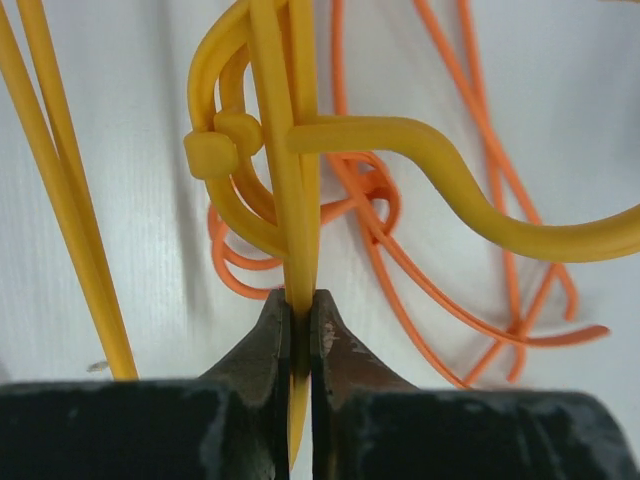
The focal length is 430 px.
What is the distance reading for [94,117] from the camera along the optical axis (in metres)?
0.240

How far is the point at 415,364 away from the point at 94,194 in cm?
24.2

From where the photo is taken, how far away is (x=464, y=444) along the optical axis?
3.1cm

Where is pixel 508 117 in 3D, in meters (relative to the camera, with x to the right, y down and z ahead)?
(0.121, -0.079, 0.280)

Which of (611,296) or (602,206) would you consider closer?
(602,206)

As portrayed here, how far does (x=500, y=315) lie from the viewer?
31.5cm

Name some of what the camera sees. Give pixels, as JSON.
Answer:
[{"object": "yellow hanger", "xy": [286, 200]}]

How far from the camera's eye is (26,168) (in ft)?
0.790

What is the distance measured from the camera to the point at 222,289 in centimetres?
27.7

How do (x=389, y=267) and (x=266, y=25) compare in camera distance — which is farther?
(x=389, y=267)

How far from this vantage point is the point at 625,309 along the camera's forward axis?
1.094 ft

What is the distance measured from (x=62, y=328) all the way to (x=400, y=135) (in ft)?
0.847

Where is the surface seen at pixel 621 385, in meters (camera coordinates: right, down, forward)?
(0.243, 0.118, 0.351)

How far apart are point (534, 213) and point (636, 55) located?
0.120 meters

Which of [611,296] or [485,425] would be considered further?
[611,296]

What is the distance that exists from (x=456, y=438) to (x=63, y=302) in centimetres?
28.7

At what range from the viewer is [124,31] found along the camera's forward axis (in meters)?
0.232

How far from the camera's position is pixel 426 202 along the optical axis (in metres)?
0.285
